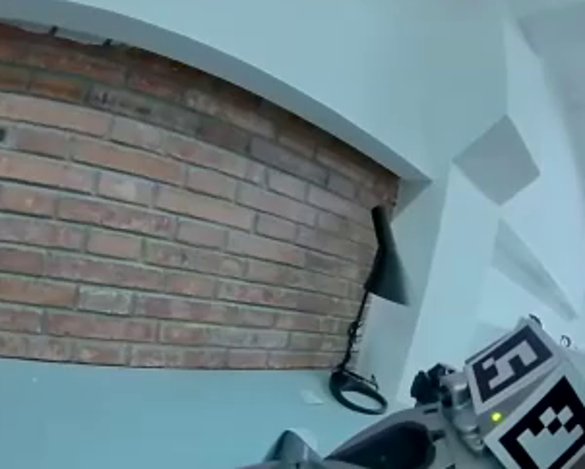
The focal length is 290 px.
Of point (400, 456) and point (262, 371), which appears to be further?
point (262, 371)

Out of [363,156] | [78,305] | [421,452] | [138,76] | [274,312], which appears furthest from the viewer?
[363,156]

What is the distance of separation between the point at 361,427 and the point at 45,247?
0.75 m

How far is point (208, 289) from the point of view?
66.9 centimetres

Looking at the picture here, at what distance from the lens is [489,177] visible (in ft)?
3.04

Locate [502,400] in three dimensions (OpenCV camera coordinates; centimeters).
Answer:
(11.5, 8.2, 11.9)

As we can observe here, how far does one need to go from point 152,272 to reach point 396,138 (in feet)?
2.33

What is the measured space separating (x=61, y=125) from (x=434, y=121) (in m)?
0.99

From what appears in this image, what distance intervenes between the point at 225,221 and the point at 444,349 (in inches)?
32.43

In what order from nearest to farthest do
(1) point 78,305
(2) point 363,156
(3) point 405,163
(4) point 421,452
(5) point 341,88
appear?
(4) point 421,452 < (1) point 78,305 < (5) point 341,88 < (3) point 405,163 < (2) point 363,156

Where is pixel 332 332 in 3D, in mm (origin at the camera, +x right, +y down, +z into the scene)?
(126, 303, 873)

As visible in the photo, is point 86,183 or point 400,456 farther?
point 86,183

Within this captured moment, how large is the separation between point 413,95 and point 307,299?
0.68 meters

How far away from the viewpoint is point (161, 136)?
0.62 m

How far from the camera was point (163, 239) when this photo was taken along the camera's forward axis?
0.62 metres

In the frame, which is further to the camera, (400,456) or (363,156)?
(363,156)

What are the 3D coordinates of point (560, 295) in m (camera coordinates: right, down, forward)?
(2.760, 0.460, 2.343)

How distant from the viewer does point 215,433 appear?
0.40 metres

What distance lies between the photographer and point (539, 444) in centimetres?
9.7

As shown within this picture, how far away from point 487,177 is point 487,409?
102.5 cm

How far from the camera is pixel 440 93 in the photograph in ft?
2.99

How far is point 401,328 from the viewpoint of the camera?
83.6 centimetres

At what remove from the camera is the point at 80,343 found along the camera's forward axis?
1.677 ft
